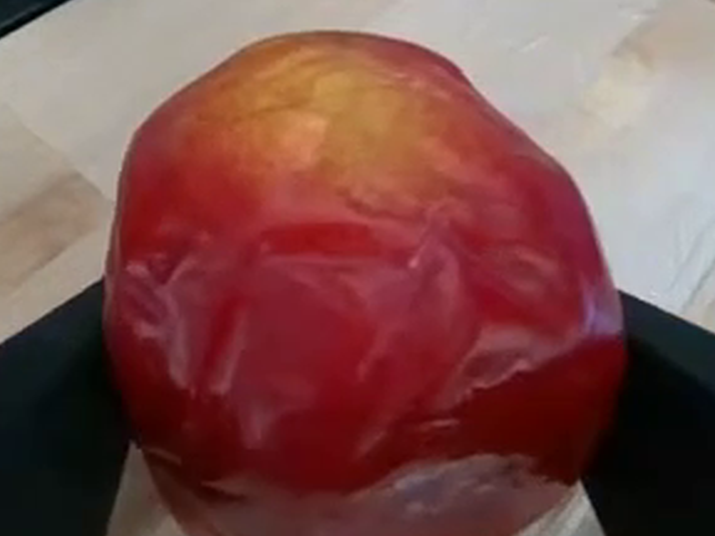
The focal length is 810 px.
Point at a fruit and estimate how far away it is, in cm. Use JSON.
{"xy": [368, 326], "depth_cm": 7.3}
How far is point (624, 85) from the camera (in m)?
0.176
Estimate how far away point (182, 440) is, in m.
0.078
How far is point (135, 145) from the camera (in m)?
0.092
